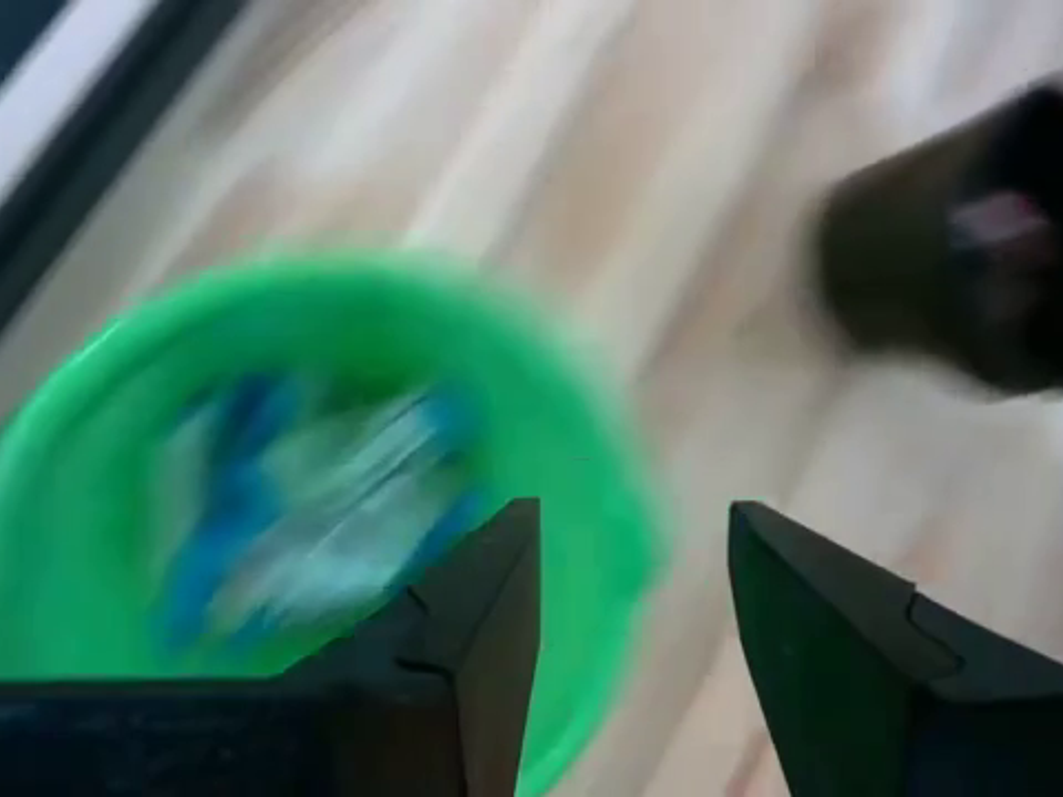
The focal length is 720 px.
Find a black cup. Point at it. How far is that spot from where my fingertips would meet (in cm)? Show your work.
Where the fingertips would meet: at (640, 531), depth ≈ 11.0 cm
Black cup: at (929, 277), depth ≈ 32.0 cm
Ahead = object depth - fingertip depth = 32.0 - 11.0 = 21.0 cm
Right of the fingertips ≈ 14.9 cm
Down from the fingertips ≈ -7.6 cm
Total distance = √(ahead² + right² + down²) = √(21.0² + 14.9² + (-7.6)²) = 26.8 cm
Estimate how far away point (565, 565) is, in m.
0.231
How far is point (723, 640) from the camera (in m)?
0.396
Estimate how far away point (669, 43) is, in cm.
35.6
